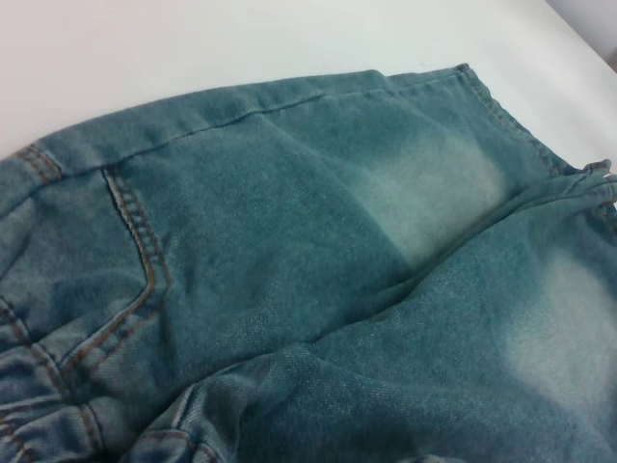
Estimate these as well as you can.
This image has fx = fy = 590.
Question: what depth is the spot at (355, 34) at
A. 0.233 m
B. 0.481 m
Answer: B. 0.481 m

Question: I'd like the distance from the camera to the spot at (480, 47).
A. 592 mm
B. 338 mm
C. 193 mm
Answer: A. 592 mm

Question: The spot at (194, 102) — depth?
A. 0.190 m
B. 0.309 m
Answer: B. 0.309 m

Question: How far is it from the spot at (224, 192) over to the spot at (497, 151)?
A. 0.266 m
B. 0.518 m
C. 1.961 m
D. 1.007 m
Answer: A. 0.266 m

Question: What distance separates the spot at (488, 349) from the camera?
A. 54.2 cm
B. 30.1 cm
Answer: B. 30.1 cm

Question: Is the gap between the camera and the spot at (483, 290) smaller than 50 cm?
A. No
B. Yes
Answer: B. Yes

